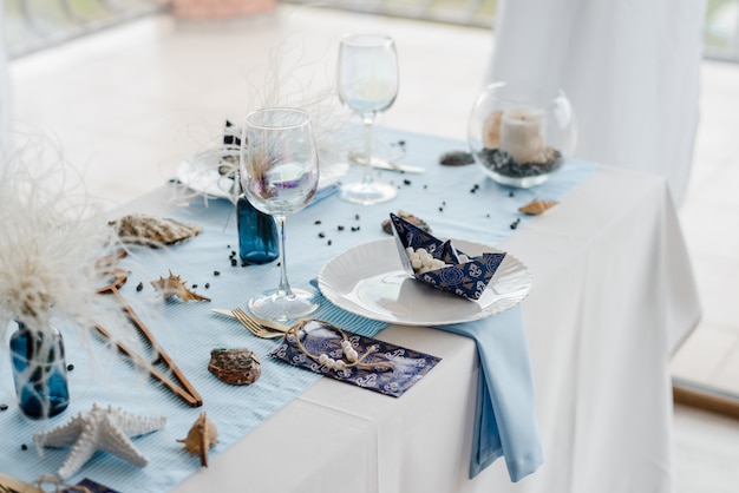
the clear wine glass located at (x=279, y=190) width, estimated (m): 0.07
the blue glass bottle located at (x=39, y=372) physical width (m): 0.05
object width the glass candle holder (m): 0.14
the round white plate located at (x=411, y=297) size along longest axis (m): 0.23
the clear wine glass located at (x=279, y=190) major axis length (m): 0.22
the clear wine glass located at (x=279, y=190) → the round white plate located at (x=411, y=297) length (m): 0.21
